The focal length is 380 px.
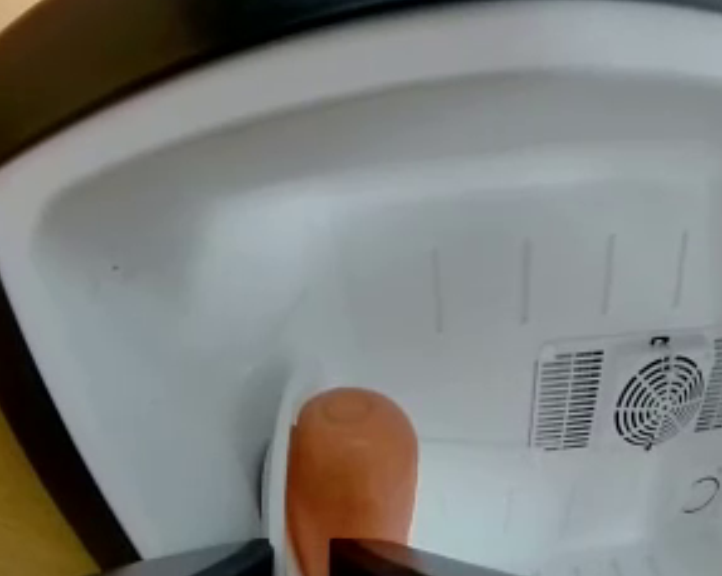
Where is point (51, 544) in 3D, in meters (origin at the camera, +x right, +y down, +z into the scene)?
(-0.089, 0.073, 0.072)

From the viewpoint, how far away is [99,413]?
5.8 cm

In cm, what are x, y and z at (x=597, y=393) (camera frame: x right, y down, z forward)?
(18.8, 7.7, 27.4)

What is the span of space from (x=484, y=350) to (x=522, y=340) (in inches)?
1.11

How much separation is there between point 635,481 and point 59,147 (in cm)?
43.3

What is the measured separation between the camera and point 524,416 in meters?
0.284

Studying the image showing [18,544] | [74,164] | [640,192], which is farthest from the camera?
[640,192]

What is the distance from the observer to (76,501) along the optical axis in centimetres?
6.1

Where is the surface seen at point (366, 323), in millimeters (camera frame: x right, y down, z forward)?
(4, 25, 271)

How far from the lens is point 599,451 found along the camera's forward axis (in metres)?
0.286

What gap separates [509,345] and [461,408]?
62 mm

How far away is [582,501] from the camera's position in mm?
301

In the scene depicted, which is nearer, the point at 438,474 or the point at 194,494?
the point at 194,494

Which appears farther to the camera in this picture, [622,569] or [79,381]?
[622,569]

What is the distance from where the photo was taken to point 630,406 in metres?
0.273

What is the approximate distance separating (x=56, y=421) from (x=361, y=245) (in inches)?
8.47

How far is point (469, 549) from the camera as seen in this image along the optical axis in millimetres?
328

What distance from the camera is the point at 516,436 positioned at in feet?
0.951

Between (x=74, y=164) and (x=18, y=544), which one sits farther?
(x=18, y=544)

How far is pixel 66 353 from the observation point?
2.10 inches

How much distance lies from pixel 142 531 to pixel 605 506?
0.400m

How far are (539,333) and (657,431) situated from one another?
155 millimetres

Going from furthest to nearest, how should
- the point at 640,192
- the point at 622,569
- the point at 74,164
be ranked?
the point at 622,569
the point at 640,192
the point at 74,164
